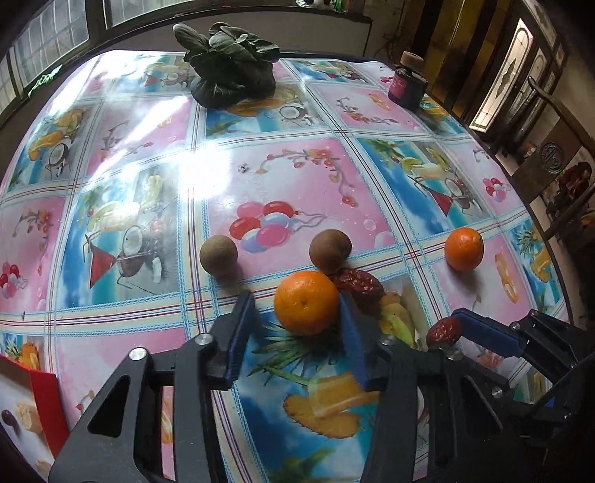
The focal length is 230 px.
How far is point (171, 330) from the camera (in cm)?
11.4
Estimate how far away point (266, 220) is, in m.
0.156
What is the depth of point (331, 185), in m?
0.178
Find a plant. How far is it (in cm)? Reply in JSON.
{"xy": [232, 62], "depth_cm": 20.5}
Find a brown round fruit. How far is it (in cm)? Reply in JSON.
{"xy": [331, 245], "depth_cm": 12.7}
